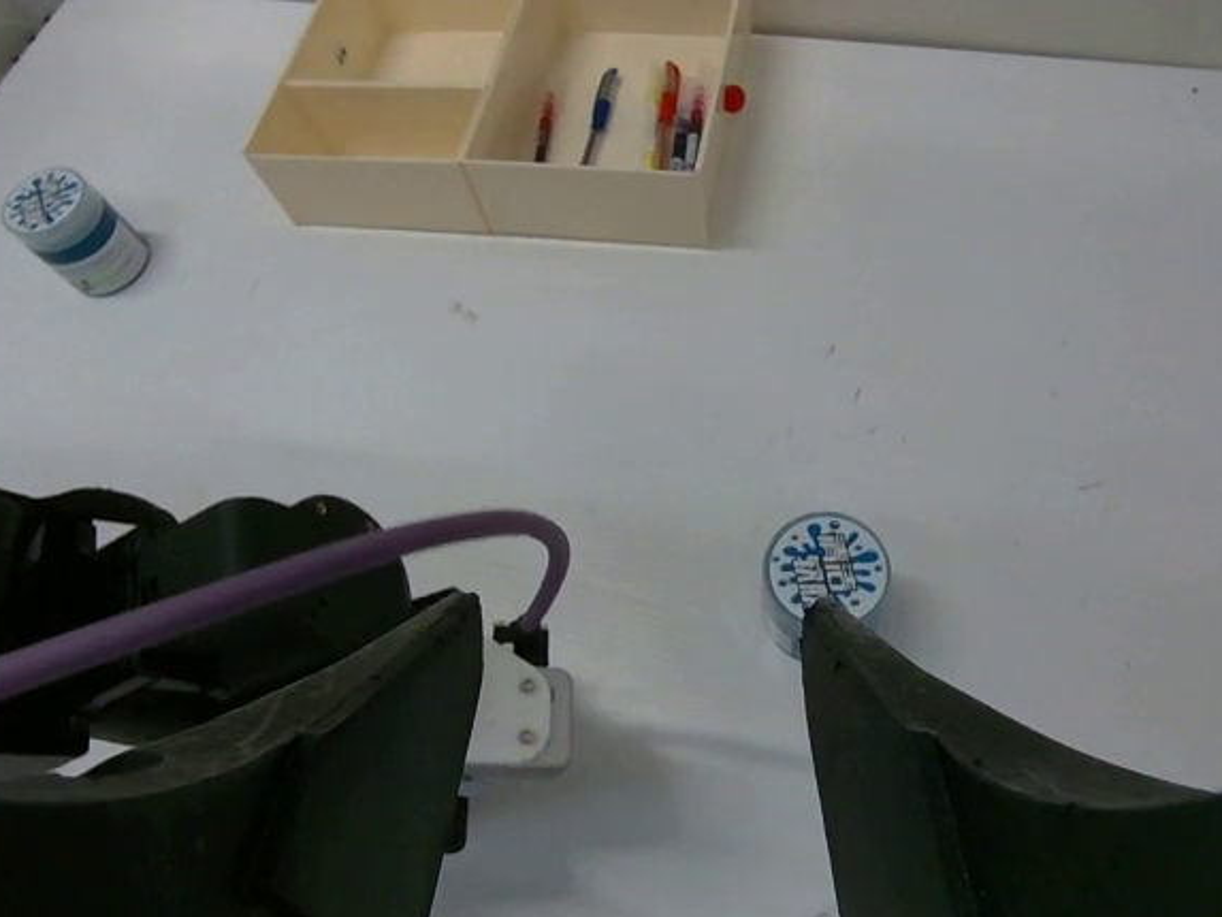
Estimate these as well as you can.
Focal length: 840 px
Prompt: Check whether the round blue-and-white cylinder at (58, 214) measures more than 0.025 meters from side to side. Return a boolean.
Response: True

